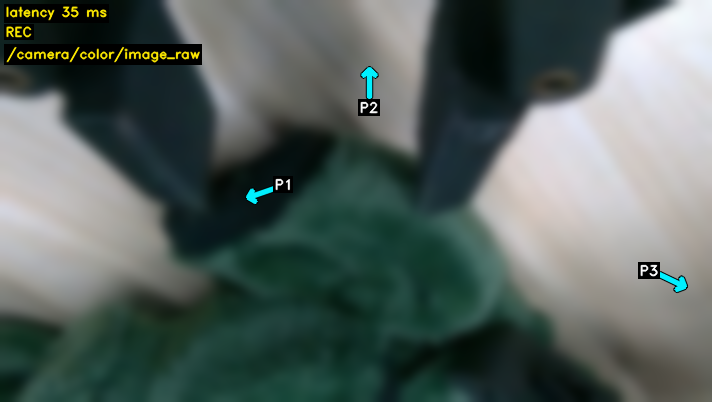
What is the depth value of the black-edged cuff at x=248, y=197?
approximately 10.3 cm

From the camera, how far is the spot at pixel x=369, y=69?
approximately 12.3 cm

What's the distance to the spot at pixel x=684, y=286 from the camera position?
approximately 17.2 cm

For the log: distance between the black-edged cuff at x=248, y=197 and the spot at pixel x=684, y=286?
approximately 15.0 cm

